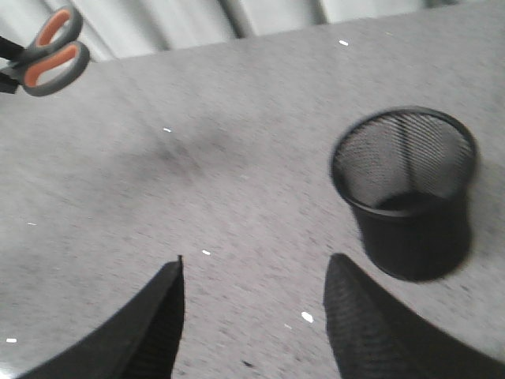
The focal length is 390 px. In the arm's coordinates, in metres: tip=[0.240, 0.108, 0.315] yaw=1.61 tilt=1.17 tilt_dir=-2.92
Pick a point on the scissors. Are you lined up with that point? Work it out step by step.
Scissors: at (44, 54)
Where the gripper would land if lowered vertically: below the image
Offset right in the image ≈ -0.174 m
Offset up in the image ≈ 0.242 m
Image right, in the arm's axes = (cos(yaw), sin(yaw)) = (cos(1.61), sin(1.61)) = (-0.039, 0.999)
Image up, in the arm's axes = (-sin(yaw), cos(yaw)) = (-0.999, -0.039)
Move = offset right × image right + offset up × image up = -0.174 × (-0.039, 0.999) + 0.242 × (-0.999, -0.039) = (-0.235, -0.183) m
Goal = tip + move = (0.240, 0.108) + (-0.235, -0.183) = (0.005, -0.075) m
Distance to move = √((-0.235)² + (-0.183)²) = 0.298 m
Lined up (within 0.02 m)? 0.298 ≥ 0.02, so no
